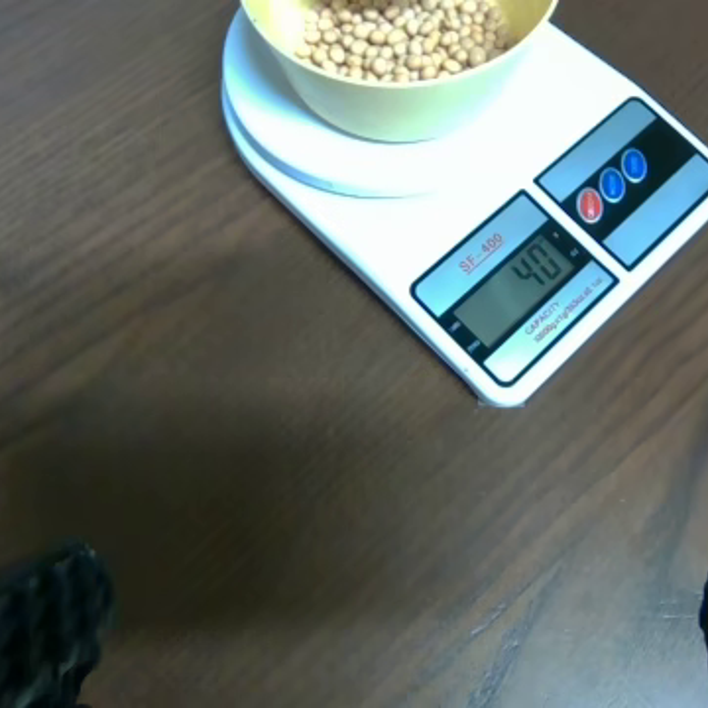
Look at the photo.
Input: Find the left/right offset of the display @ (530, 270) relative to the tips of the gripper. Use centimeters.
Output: 4.7cm to the right
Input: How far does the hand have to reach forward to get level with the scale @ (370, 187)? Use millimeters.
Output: Roughly 187mm
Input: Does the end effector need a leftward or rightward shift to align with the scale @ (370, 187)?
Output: Left
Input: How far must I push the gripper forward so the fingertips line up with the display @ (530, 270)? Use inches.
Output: Roughly 6.8in
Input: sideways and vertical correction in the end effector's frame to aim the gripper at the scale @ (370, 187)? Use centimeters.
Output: 1.6cm to the left, 2.0cm up
